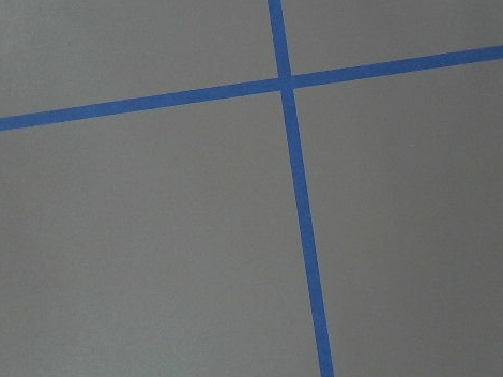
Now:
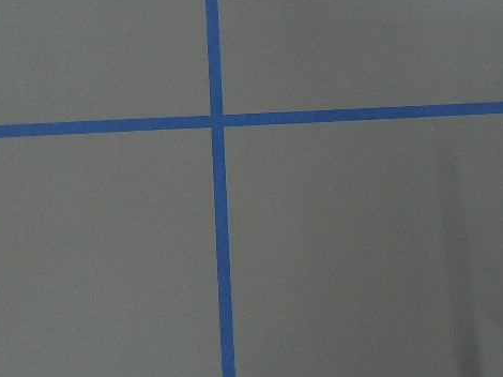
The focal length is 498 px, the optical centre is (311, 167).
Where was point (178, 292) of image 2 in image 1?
[264, 264]
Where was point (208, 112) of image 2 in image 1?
[275, 75]
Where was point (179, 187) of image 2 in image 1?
[254, 157]
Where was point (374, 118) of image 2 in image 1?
[454, 64]
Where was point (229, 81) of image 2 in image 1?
[294, 39]
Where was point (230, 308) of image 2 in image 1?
[318, 277]
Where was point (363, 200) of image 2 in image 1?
[449, 154]
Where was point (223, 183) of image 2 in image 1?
[298, 149]
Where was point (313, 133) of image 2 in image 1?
[388, 86]
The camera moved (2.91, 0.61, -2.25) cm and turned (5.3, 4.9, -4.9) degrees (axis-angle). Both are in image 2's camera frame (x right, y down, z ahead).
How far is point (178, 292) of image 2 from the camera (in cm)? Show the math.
Same point in image 1: (264, 264)
Lens distortion: small
Without the rotation = (264, 264) rotated by (-5.3, -4.9, 4.9) degrees = (209, 308)
Shift in x = 209 - 178 = 31 px
Pixels from centre = 209 - 311 = -102 px
Depth = (focal length · move right - pixels from centre · move ahead) / shift = (498 · 2.91 - (-102) · (-2.25)) / 31 = (1449.18 - 229.5) / 31 = 1219.68 / 31 = 39.3 cm
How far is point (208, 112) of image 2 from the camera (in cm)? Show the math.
Same point in image 1: (275, 75)
Lens distortion: small
Without the rotation = (275, 75) rotated by (-5.3, -4.9, 4.9) degrees = (239, 117)
Shift in x = 239 - 208 = 31 px
Pixels from centre = 239 - 311 = -72 px
Depth = (focal length · move right - pixels from centre · move ahead) / shift = (498 · 2.91 - (-72) · (-2.25)) / 31 = (1449.18 - 162) / 31 = 1287.18 / 31 = 41.5 cm
